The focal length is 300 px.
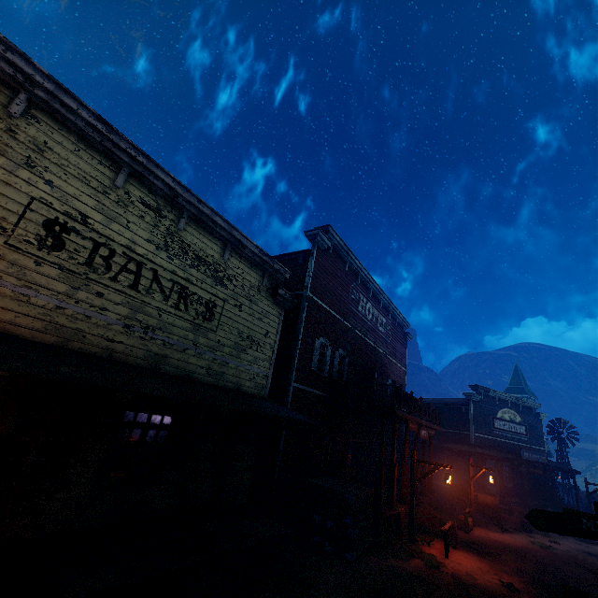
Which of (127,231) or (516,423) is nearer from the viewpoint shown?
(127,231)

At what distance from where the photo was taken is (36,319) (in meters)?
5.52

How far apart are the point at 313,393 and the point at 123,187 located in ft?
33.9

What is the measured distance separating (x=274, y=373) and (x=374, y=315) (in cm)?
985

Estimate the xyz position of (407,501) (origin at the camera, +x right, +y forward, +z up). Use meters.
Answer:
(5.11, 14.04, -9.50)

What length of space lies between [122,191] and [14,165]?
187 cm

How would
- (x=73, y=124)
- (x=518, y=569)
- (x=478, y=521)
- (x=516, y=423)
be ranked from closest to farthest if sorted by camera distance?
(x=73, y=124)
(x=518, y=569)
(x=478, y=521)
(x=516, y=423)

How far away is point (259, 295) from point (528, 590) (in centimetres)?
1291

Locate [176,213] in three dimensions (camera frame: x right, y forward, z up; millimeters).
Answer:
(-3316, 8070, 2308)

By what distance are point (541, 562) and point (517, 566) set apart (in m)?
2.23

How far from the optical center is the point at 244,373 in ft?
31.9

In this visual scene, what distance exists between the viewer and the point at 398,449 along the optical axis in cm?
2197

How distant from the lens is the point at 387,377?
2123 cm

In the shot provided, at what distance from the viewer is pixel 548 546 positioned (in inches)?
592

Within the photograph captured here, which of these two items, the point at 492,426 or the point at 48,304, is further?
the point at 492,426

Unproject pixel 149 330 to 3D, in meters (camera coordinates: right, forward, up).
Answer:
(-3.61, 7.25, -0.76)

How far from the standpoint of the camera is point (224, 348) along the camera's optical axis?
29.9 feet

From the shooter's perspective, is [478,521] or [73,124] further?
[478,521]

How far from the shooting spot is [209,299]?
8.78m

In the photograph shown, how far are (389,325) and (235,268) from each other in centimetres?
1577

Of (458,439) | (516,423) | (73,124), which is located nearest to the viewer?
(73,124)

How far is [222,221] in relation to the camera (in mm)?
9008

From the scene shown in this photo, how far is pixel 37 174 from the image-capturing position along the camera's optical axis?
18.6ft
